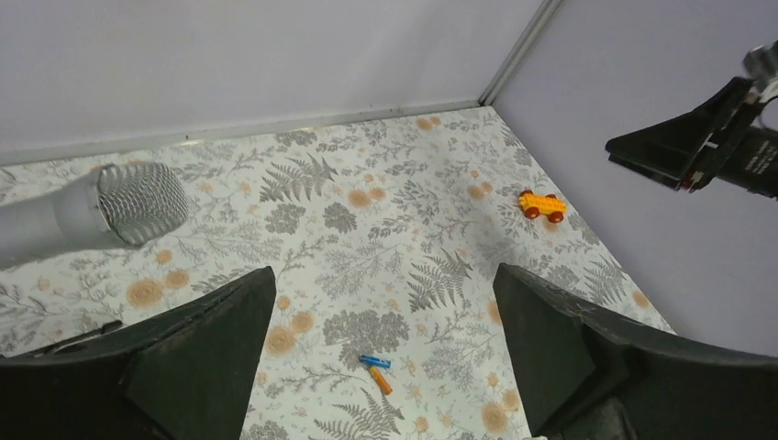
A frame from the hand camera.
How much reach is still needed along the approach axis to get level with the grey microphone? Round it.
about 0.05 m
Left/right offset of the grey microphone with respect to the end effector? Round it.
0.14 m left
